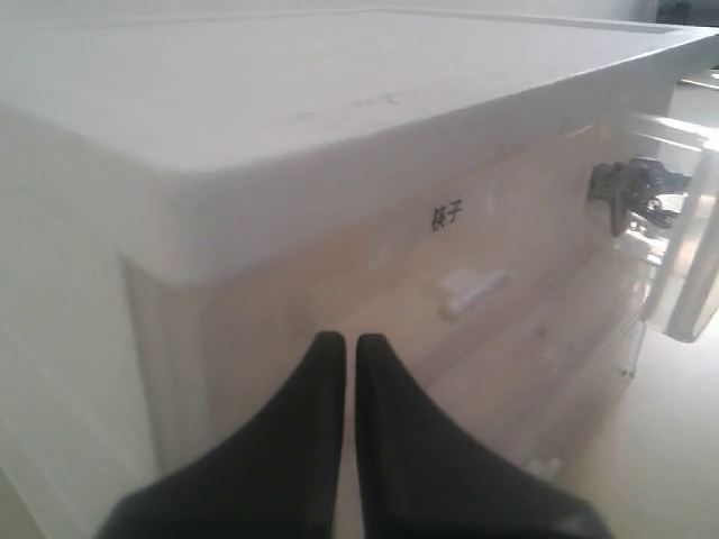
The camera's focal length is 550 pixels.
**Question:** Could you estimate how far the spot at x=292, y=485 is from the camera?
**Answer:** It's about 2.4 inches away.

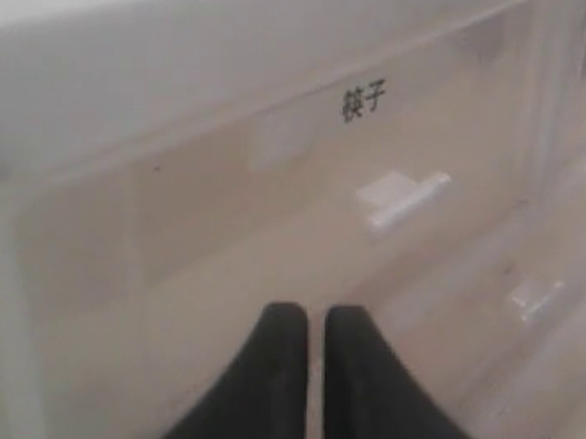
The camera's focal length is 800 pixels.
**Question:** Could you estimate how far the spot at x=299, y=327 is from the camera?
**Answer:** It's about 4.2 inches away.

